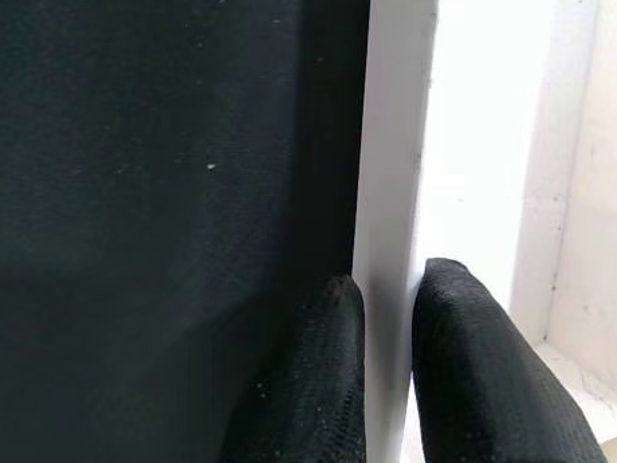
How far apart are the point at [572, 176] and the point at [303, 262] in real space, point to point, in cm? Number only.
10.1

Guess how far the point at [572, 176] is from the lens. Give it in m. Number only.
0.171

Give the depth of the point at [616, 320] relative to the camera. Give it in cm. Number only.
16.7

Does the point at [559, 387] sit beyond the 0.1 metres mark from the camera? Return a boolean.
false

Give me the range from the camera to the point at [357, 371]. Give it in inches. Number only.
2.9

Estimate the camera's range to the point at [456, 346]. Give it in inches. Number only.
2.8

